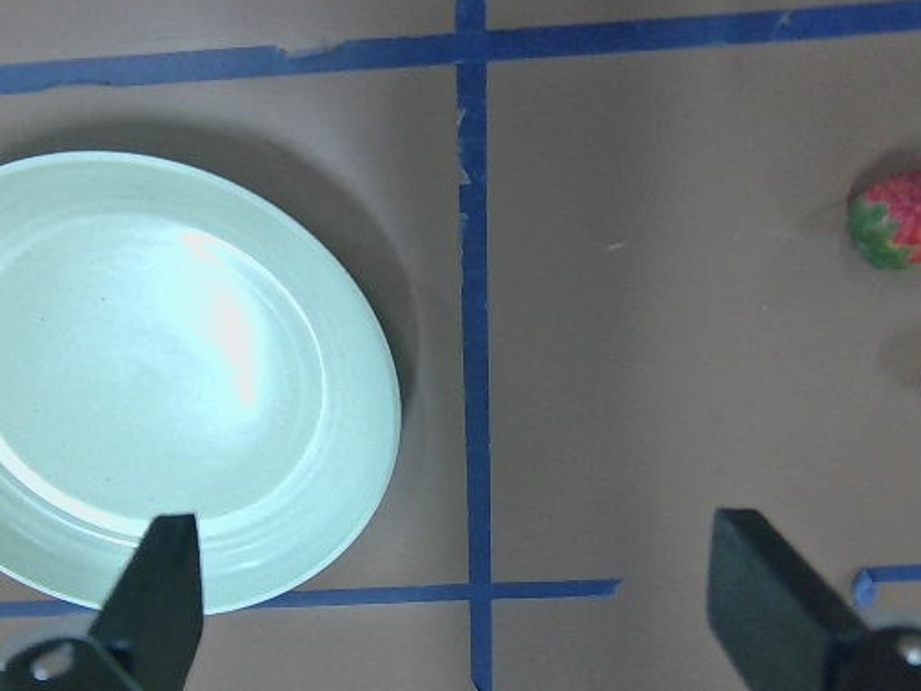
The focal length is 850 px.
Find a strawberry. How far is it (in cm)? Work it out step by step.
Pixel: (905, 219)
Endpoints: (903, 173), (903, 268)
Apparent size = 268 - 173 = 95 px
Actual size: about 3.1 cm
Depth = focal length * actual size / apparent size = 850 * 3.1 / 95 = 27.7 cm
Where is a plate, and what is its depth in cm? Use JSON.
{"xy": [109, 340], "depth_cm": 31.9}
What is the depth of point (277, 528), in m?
0.349
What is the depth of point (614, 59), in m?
0.275
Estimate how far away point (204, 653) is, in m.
0.402
